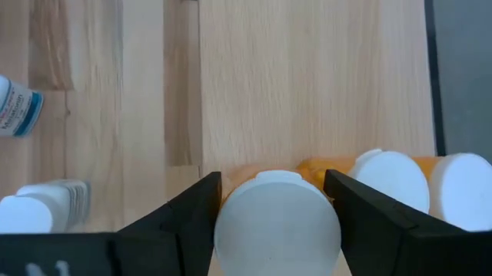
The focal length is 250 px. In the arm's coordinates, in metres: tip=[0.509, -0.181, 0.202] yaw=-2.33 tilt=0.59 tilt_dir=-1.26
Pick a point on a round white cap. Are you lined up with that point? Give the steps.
Round white cap: at (462, 172)
Spot straight below the gripper: (274, 182)
Gap right in the picture ~ 0.096 m
Gap up in the picture ~ 0.005 m
Picture right, in the arm's axes = (cos(yaw), sin(yaw)) = (cos(-2.33), sin(-2.33)) = (-0.688, -0.725)
Picture up, in the arm's axes = (-sin(yaw), cos(yaw)) = (0.725, -0.688)
Move = gap right * picture right + gap up * picture up = 0.096 * (-0.688, -0.725) + 0.005 * (0.725, -0.688) = (-0.062, -0.073) m
New position = tip + move = (0.509, -0.181) + (-0.062, -0.073) = (0.447, -0.254) m
Distance to move = sqrt((-0.062)**2 + (-0.073)**2) = 0.096 m
Lined up (within 0.02 m)? 0.096 >= 0.02, so no
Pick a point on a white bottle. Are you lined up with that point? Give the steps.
White bottle: at (21, 100)
Spot straight below the gripper: (274, 182)
Gap right in the picture ~ -0.171 m
Gap up in the picture ~ 0.067 m
Picture right, in the arm's axes = (cos(yaw), sin(yaw)) = (cos(-2.33), sin(-2.33)) = (-0.688, -0.725)
Picture up, in the arm's axes = (-sin(yaw), cos(yaw)) = (0.725, -0.688)
Move = gap right * picture right + gap up * picture up = -0.171 * (-0.688, -0.725) + 0.067 * (0.725, -0.688) = (0.166, 0.078) m
New position = tip + move = (0.509, -0.181) + (0.166, 0.078) = (0.675, -0.103) m
Distance to move = sqrt(0.166**2 + 0.078**2) = 0.183 m
Lined up (within 0.02 m)? 0.183 >= 0.02, so no
